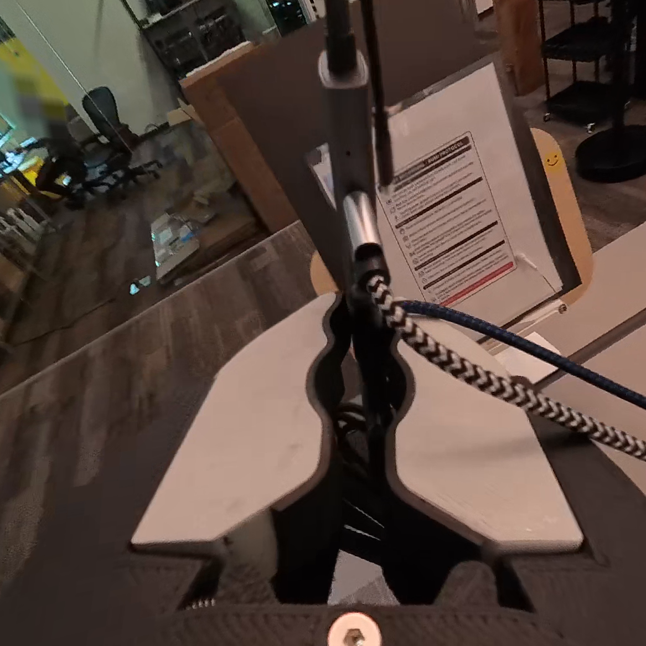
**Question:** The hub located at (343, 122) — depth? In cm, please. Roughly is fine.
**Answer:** 9 centimetres.

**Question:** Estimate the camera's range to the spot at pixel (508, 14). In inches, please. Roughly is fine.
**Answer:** 103 inches.

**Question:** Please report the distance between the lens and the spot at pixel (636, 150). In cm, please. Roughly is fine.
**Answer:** 189 centimetres.

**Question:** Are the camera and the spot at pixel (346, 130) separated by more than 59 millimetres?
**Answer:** Yes.

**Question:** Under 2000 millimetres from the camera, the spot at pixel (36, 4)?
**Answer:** No.

